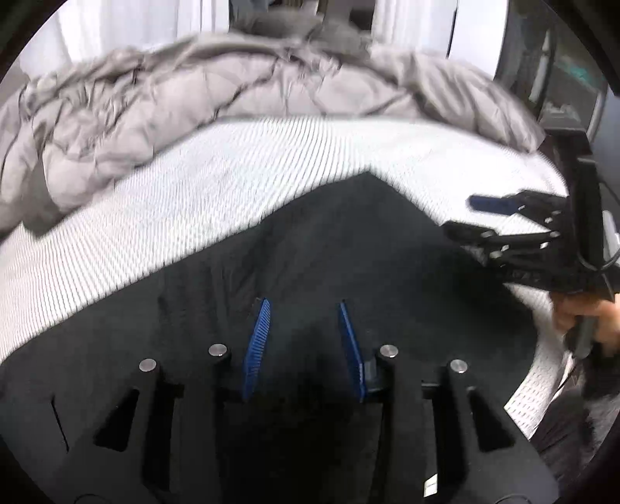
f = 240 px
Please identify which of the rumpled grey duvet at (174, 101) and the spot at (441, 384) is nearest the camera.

The spot at (441, 384) is closer.

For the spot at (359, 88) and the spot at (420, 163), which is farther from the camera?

The more distant is the spot at (359, 88).

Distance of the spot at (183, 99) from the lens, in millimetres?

I'd estimate 439 mm.

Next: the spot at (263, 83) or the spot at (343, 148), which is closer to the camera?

Pretty sure it's the spot at (343, 148).

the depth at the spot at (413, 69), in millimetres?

That's 436 mm.

